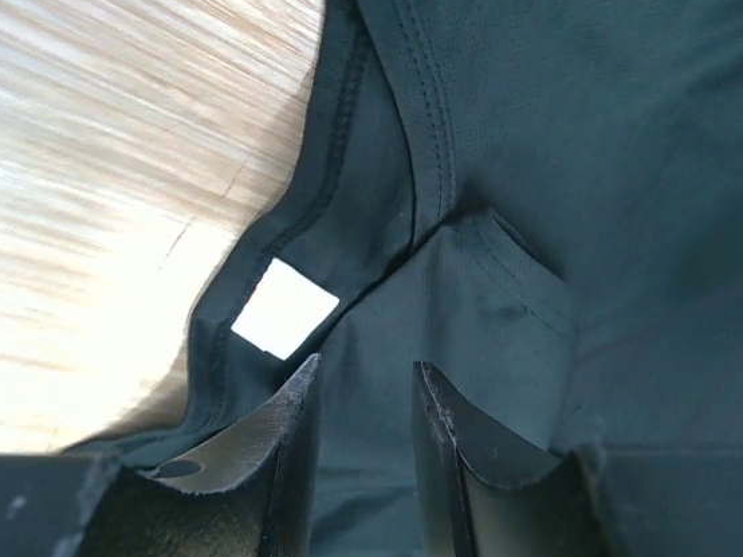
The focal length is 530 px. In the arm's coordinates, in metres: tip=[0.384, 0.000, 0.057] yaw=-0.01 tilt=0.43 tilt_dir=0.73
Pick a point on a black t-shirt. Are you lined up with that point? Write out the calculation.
Black t-shirt: pixel (546, 201)
Where the gripper would land: (334, 292)
Gap right in the image ≈ 0.083 m
Gap up in the image ≈ 0.020 m
Image right, in the arm's axes = (cos(yaw), sin(yaw)) = (cos(-0.01), sin(-0.01)) = (1.000, -0.010)
Image up, in the arm's axes = (-sin(yaw), cos(yaw)) = (0.010, 1.000)
Move = gap right × image right + gap up × image up = 0.083 × (1.000, -0.010) + 0.020 × (0.010, 1.000) = (0.083, 0.019) m
Target = tip + move = (0.384, 0.000) + (0.083, 0.019) = (0.467, 0.019) m
Distance to move = √(0.083² + 0.019²) = 0.085 m
Lined up (within 0.02 m)? 0.085 ≥ 0.02, so no
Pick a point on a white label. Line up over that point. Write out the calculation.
White label: pixel (287, 306)
Where the gripper would land: (334, 292)
Gap right in the image ≈ -0.017 m
Gap up in the image ≈ -0.003 m
Image right, in the arm's axes = (cos(yaw), sin(yaw)) = (cos(-0.01), sin(-0.01)) = (1.000, -0.010)
Image up, in the arm's axes = (-sin(yaw), cos(yaw)) = (0.010, 1.000)
Move = gap right × image right + gap up × image up = -0.017 × (1.000, -0.010) + (-0.003) × (0.010, 1.000) = (-0.017, -0.003) m
Target = tip + move = (0.384, 0.000) + (-0.017, -0.003) = (0.367, -0.003) m
Distance to move = √((-0.017)² + (-0.003)²) = 0.017 m
Lined up already (within 0.02 m)? 0.017 < 0.02, so yes
